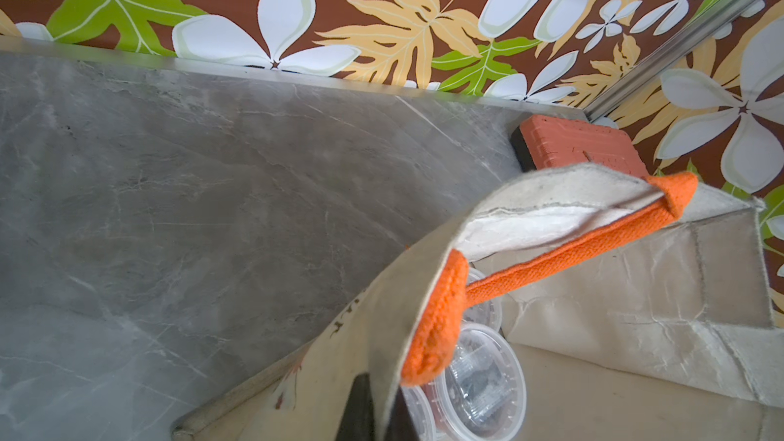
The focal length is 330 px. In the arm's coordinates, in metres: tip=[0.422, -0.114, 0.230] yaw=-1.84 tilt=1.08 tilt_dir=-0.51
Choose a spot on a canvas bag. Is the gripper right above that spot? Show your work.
Canvas bag: pixel (679, 402)
Spot straight below the gripper: (264, 418)
Offset right in the picture ≈ 0.268 m
Offset up in the picture ≈ 0.007 m
Picture right, in the arm's axes = (cos(yaw), sin(yaw)) = (cos(-1.84), sin(-1.84)) = (-0.266, -0.964)
Picture up, in the arm's axes = (-sin(yaw), cos(yaw)) = (0.964, -0.266)
Move = offset right · picture right + offset up · picture up = 0.268 · (-0.266, -0.964) + 0.007 · (0.964, -0.266) = (-0.065, -0.260) m
Goal = tip + move = (0.422, -0.114) + (-0.065, -0.260) = (0.357, -0.374) m
Distance to move = √((-0.065)² + (-0.260)²) = 0.268 m
Lined up (within 0.02 m)? 0.268 ≥ 0.02, so no
